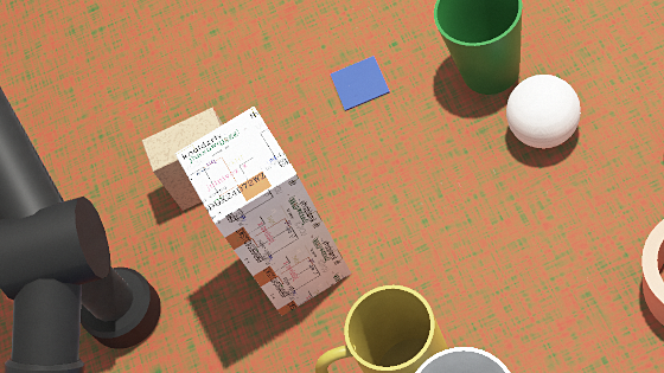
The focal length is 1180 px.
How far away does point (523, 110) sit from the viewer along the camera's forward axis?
104.4cm

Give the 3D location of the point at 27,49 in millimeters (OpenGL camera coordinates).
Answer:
(-331, 150, -1300)

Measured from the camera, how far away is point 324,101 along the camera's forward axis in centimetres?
117.3

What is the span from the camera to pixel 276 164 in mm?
922

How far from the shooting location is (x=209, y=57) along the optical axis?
1.234 metres

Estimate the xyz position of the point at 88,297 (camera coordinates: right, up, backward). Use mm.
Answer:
(-210, -96, -1025)

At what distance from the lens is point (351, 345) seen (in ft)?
3.022

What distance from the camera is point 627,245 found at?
1.023 metres

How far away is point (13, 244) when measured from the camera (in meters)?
0.728

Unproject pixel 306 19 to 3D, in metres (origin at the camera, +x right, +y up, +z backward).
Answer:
(-0.026, 0.173, -1.227)

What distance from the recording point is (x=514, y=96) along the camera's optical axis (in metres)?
1.057

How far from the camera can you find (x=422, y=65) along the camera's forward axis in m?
1.165
